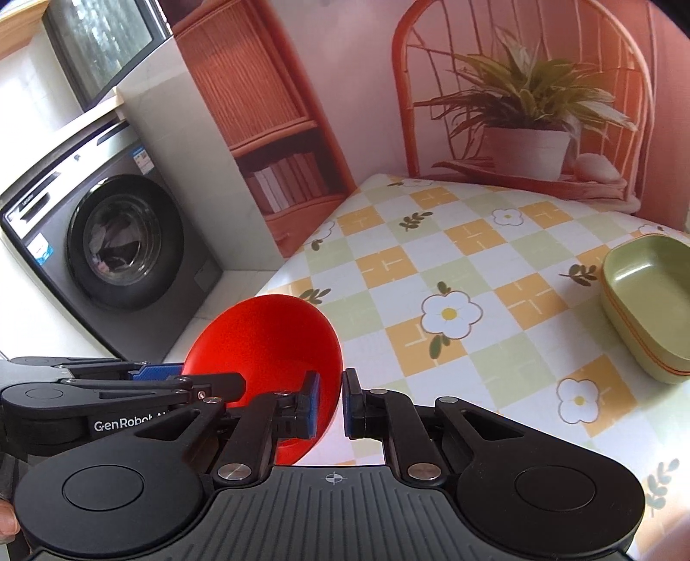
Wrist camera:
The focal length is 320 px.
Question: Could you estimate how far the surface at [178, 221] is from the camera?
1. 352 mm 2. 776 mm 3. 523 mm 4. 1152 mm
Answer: 4

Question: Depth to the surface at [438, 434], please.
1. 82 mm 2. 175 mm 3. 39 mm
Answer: 1

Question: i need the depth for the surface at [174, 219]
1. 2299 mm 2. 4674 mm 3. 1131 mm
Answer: 3

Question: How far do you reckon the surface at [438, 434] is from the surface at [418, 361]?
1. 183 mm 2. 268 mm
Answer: 1

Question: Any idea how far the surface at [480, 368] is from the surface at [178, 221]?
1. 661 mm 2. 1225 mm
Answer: 2

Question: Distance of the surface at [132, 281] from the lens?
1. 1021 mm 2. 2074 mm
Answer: 1

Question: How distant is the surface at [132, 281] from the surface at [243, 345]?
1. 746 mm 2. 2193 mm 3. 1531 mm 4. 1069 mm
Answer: 4

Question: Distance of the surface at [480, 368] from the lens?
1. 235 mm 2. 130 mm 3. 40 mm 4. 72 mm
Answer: 1

